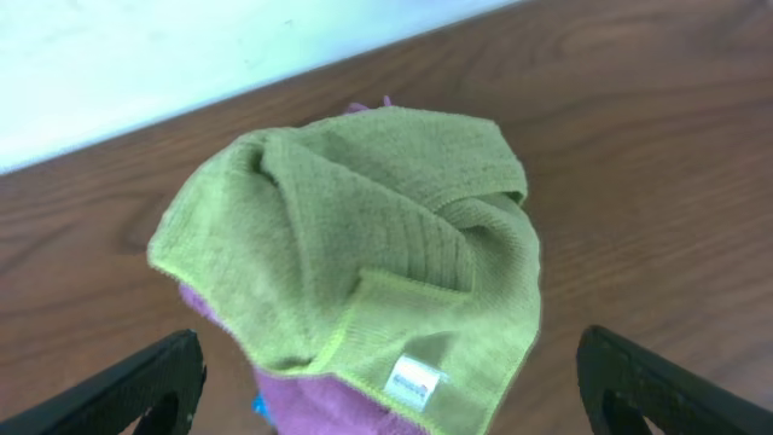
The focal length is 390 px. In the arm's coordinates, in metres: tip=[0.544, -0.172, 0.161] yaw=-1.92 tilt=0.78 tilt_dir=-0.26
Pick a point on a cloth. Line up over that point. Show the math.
Cloth: at (347, 236)
Going straight down, the gripper lands at: (400, 358)
Error right in the picture ≈ -0.019 m
Error up in the picture ≈ 0.046 m
Picture right, in the arm's axes = (cos(yaw), sin(yaw)) = (cos(-1.92), sin(-1.92)) = (-0.342, -0.940)
Picture up, in the arm's axes = (-sin(yaw), cos(yaw)) = (0.940, -0.342)
Move = error right · picture right + error up · picture up = -0.019 · (-0.342, -0.940) + 0.046 · (0.940, -0.342) = (0.050, 0.002) m
Goal = tip + move = (0.544, -0.172) + (0.050, 0.002) = (0.594, -0.170) m
Distance to move = √(0.050² + 0.002²) = 0.050 m
Lined up already (within 0.02 m)? 0.050 ≥ 0.02, so no
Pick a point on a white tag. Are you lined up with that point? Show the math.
White tag: at (414, 378)
Going straight down, the gripper lands at: (400, 358)
Error right in the picture ≈ 0.006 m
Error up in the picture ≈ -0.008 m
Picture right, in the arm's axes = (cos(yaw), sin(yaw)) = (cos(-1.92), sin(-1.92)) = (-0.342, -0.940)
Picture up, in the arm's axes = (-sin(yaw), cos(yaw)) = (0.940, -0.342)
Move = error right · picture right + error up · picture up = 0.006 · (-0.342, -0.940) + (-0.008) · (0.940, -0.342) = (-0.010, -0.003) m
Goal = tip + move = (0.544, -0.172) + (-0.010, -0.003) = (0.534, -0.175) m
Distance to move = √((-0.010)² + (-0.003)²) = 0.010 m
Lined up (within 0.02 m)? 0.010 < 0.02, so yes
